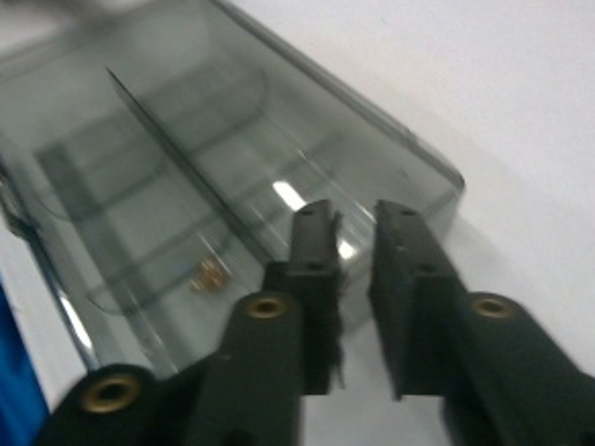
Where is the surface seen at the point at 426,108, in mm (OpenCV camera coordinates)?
(68, -60, 229)

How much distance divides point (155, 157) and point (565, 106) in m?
0.210

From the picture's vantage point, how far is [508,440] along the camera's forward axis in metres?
0.050

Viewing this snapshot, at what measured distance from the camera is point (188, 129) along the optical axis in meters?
0.236

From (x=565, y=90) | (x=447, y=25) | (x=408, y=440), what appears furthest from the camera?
(x=447, y=25)

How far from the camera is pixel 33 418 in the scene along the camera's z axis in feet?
0.619

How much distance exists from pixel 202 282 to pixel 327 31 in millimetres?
182

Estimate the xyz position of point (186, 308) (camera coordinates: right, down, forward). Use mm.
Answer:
(-44, 34, 178)

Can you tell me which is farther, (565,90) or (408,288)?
(565,90)

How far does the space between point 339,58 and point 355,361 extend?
17.8cm

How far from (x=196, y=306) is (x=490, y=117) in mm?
169

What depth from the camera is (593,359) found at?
0.152m

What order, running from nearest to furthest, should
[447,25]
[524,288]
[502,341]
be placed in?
[502,341]
[524,288]
[447,25]

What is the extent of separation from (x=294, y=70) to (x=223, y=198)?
0.218 feet

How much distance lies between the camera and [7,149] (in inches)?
7.88

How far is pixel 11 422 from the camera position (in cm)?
18.8

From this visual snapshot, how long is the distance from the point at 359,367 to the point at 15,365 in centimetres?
15.3

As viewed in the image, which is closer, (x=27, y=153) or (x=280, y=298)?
(x=280, y=298)

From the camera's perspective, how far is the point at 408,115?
227mm

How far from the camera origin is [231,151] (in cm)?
22.3

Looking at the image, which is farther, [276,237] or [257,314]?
[276,237]

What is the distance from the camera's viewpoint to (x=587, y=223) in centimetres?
18.2

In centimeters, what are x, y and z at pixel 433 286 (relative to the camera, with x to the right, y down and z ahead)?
(2.3, 1.1, 7.5)
